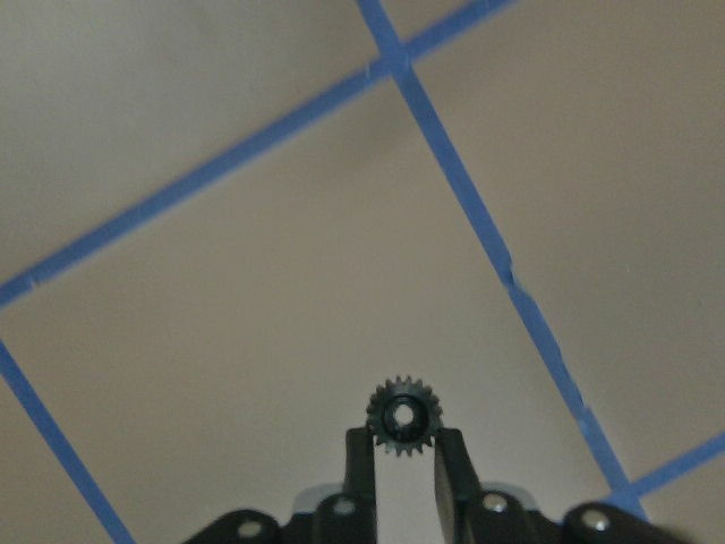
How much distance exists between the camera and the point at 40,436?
0.272m

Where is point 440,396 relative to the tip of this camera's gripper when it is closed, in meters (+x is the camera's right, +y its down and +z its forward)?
(0.026, 0.005, 0.105)

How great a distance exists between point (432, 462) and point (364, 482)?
156 mm

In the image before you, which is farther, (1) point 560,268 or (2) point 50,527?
(2) point 50,527

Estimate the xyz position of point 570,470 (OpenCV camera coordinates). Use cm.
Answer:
(10.5, 10.2, 27.0)

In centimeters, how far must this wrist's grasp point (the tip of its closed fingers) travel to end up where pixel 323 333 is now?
11.0

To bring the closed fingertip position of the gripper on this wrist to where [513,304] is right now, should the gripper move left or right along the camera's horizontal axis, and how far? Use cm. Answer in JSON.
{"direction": "right", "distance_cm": 6.1}

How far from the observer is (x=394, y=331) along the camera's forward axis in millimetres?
261

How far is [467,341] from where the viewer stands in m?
0.261

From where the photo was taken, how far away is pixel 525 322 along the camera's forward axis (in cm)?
26.0

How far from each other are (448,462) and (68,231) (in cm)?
21.7

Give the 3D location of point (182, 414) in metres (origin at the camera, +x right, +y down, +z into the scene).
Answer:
(-0.093, 0.073, 0.269)

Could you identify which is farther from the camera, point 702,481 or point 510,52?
point 702,481

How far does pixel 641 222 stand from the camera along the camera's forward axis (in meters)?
0.252

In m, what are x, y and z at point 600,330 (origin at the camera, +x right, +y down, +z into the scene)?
(0.116, 0.029, 0.260)

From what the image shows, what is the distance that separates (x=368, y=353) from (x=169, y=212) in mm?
119

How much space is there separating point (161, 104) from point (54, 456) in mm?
188

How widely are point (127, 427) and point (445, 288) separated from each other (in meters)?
0.177

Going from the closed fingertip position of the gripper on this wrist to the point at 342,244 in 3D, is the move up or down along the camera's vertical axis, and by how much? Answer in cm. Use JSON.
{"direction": "up", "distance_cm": 7.1}

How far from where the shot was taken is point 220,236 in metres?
0.256

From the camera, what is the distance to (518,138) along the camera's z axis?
0.248 metres

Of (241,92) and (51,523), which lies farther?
(51,523)

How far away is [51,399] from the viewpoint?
0.269 meters

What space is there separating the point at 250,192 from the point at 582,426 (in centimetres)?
20.3

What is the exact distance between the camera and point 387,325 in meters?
0.261
